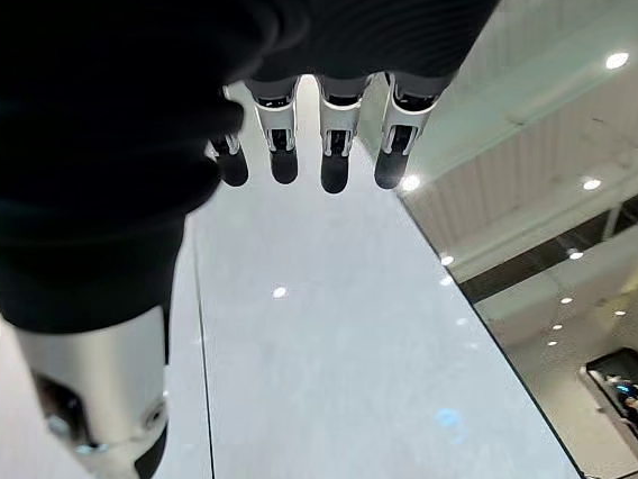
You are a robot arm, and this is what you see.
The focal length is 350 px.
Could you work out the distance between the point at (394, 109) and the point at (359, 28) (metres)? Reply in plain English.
Taking depth into account, the point at (394, 109) and the point at (359, 28) are 0.063 metres apart.

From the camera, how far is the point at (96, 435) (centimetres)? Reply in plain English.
The distance from the camera to the point at (96, 435) is 6.0 centimetres.

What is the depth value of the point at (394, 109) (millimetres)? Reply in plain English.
The camera is separated from the point at (394, 109) by 128 millimetres.

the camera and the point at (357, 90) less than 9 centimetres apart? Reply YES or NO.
NO

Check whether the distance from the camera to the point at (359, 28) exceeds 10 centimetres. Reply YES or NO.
NO

